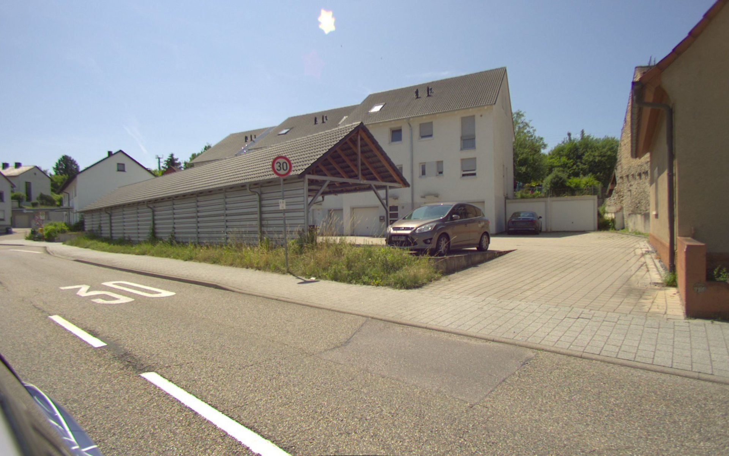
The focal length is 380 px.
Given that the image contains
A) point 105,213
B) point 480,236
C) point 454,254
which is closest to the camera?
point 454,254

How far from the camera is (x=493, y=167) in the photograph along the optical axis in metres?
24.5

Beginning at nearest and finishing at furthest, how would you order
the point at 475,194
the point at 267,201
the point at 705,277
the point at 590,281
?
the point at 705,277 → the point at 590,281 → the point at 267,201 → the point at 475,194

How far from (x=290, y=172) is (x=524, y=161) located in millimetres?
42531

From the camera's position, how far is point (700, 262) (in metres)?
5.21

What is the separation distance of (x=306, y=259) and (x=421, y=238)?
317 centimetres

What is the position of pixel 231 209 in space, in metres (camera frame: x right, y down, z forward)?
(-5.41, -0.70, 16.06)

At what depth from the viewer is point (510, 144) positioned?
32837mm

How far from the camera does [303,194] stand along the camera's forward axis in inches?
505

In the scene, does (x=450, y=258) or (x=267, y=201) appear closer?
(x=450, y=258)

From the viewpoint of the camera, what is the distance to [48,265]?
1650cm

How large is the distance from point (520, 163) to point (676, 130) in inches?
1642

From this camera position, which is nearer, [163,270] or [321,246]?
[321,246]

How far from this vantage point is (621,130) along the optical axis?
2504cm

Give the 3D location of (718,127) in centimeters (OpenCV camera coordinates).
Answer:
(643, -173, 677)

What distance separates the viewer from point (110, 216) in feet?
90.3

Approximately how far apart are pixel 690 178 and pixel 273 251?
34.0 feet

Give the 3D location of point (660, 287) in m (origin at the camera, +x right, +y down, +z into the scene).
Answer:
(5.65, 1.11, 7.11)

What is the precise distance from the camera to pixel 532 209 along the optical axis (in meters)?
28.0

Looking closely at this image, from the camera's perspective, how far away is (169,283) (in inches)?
407

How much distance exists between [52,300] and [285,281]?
16.6 ft

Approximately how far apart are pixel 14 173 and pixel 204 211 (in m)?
89.3

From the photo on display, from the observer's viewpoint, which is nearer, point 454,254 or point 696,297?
point 696,297
